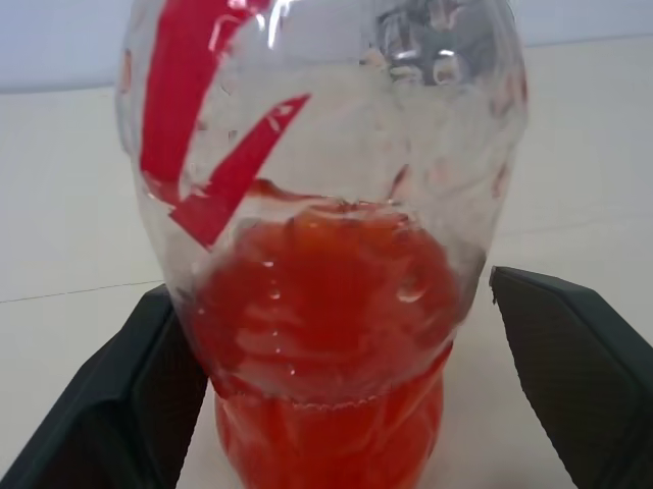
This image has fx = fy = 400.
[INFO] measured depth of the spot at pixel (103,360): 2.5 inches
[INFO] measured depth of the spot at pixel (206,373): 3.3 inches
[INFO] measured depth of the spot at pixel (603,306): 2.8 inches
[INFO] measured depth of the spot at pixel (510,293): 3.6 inches
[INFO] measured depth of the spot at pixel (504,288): 3.7 inches
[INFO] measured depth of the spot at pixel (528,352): 3.3 inches
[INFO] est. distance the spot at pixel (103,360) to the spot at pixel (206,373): 1.0 inches
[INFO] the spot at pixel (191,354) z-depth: 3.0 inches
